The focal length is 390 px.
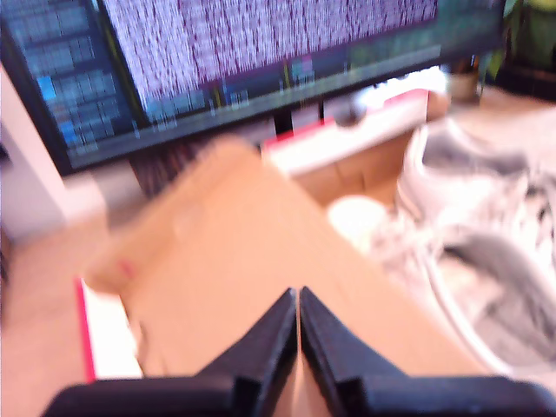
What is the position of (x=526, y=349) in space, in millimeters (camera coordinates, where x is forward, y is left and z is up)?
(266, -160, -90)

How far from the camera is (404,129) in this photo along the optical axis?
46.0cm

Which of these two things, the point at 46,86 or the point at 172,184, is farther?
the point at 172,184

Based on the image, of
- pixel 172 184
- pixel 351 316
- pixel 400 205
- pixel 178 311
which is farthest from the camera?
pixel 172 184

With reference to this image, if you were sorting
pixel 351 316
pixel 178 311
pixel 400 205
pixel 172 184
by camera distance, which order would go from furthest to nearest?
pixel 172 184 > pixel 400 205 > pixel 178 311 > pixel 351 316

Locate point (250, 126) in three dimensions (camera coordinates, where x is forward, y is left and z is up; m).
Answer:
(0.443, 0.042, 0.102)

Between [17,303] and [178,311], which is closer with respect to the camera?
[178,311]

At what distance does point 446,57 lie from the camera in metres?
0.502

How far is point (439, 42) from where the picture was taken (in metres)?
0.485

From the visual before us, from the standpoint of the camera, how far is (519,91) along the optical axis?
64.3cm

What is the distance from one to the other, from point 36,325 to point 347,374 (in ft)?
1.366

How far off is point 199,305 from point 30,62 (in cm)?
24.6

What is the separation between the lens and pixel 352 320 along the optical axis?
234 mm

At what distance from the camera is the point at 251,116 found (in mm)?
435

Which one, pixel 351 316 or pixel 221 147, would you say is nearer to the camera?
pixel 351 316

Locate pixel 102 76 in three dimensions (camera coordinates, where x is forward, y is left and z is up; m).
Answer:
(0.355, 0.167, 0.126)

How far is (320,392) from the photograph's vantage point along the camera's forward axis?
9.3cm

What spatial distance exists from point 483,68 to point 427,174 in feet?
1.172

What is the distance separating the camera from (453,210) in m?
0.345

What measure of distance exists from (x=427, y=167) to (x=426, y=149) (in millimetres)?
19

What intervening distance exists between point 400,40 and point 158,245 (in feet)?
1.178

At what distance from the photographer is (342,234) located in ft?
0.882

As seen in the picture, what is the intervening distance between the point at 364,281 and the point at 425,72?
36.5 centimetres
